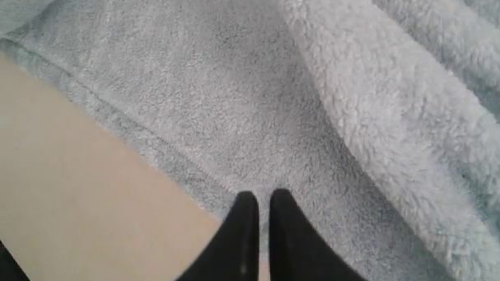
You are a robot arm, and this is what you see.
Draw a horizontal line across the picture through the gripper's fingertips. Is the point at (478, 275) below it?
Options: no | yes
yes
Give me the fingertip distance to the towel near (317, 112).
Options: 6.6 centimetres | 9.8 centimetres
9.8 centimetres
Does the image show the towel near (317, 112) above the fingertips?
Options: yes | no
yes
